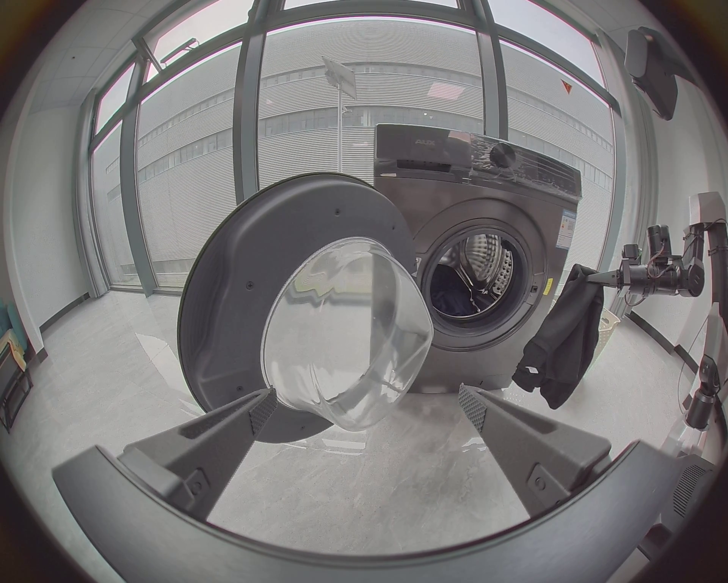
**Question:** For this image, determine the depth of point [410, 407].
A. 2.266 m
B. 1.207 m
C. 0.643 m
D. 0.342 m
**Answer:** C.

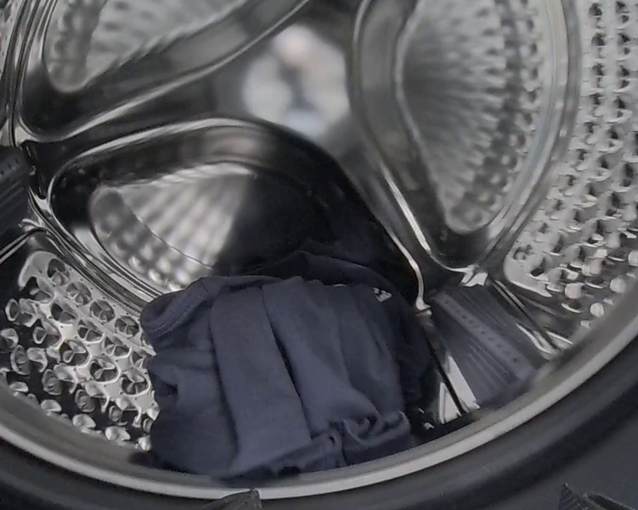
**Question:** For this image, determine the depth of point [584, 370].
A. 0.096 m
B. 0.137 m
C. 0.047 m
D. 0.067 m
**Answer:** A.

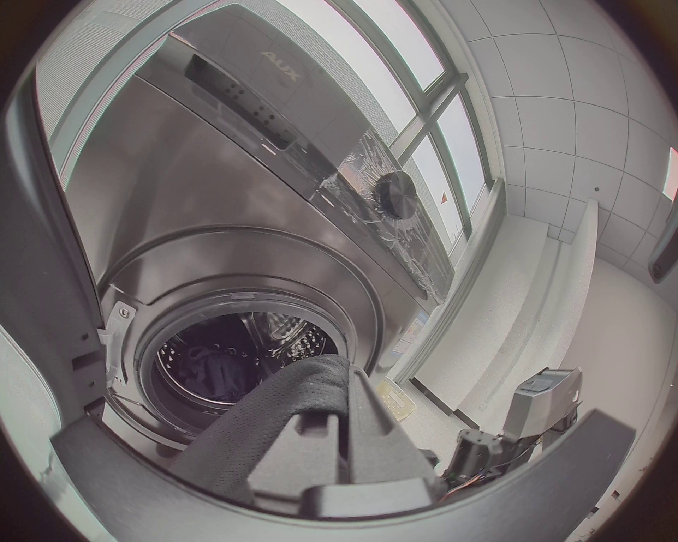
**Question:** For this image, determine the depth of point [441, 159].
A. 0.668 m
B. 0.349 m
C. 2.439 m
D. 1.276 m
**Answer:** D.

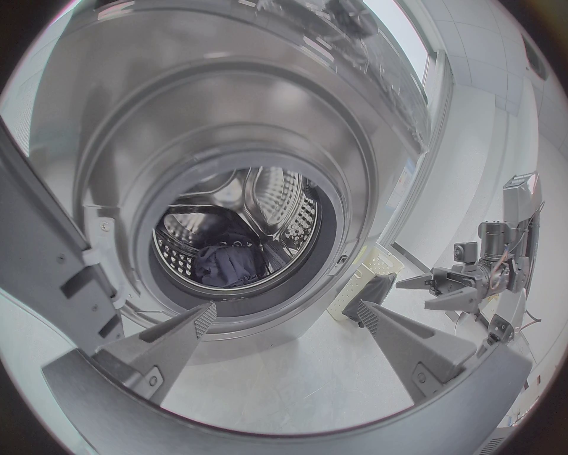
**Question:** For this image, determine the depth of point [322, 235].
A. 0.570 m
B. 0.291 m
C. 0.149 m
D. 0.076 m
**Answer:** B.

